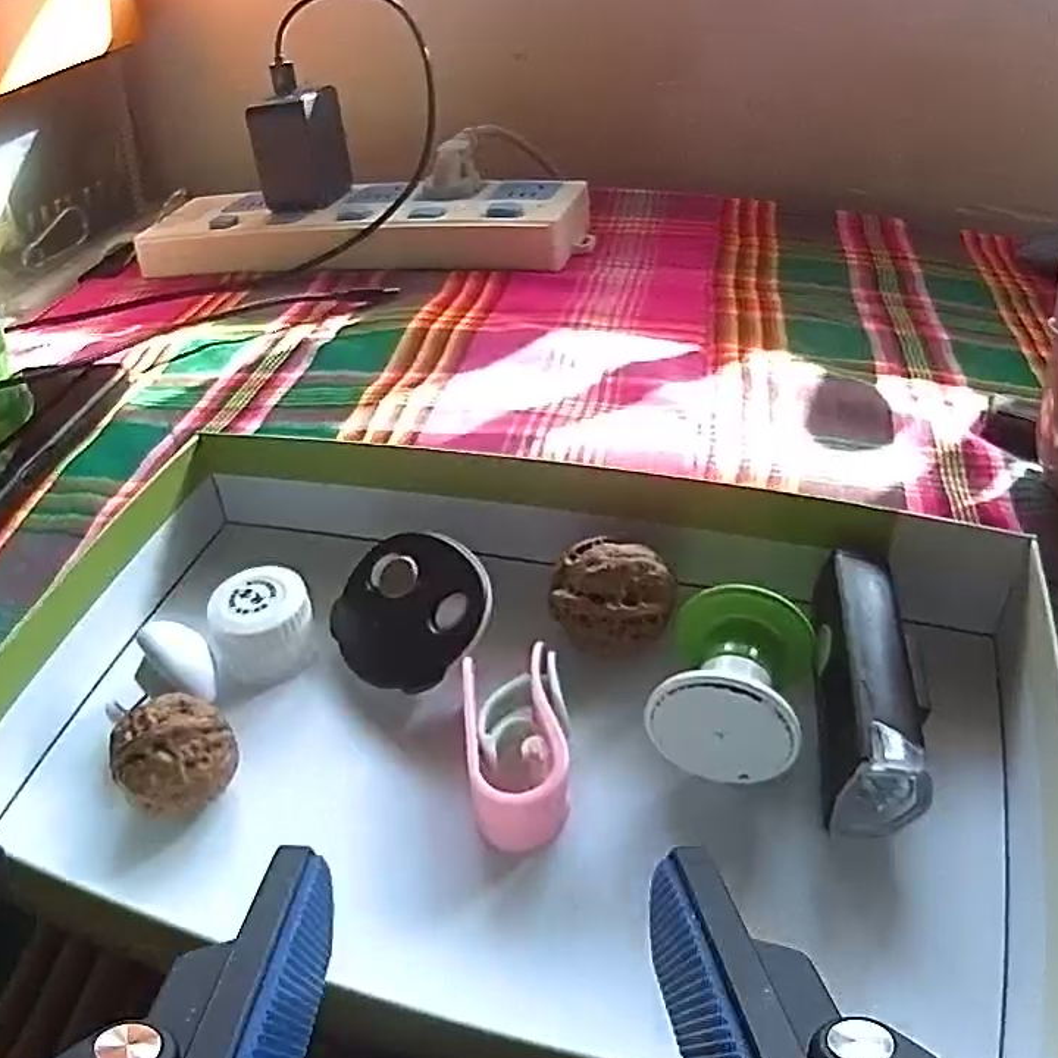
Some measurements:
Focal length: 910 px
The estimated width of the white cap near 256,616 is 1.0 inches.
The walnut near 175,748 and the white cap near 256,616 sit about 1.8 inches from each other.
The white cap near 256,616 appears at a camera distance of 8.8 inches.
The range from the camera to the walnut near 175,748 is 7.5 inches.
